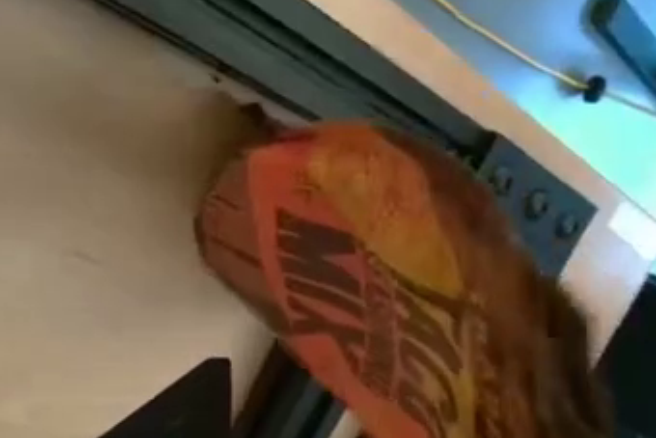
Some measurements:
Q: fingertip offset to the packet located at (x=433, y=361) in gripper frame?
right by 0.014 m; up by 0.009 m; back by 0.007 m
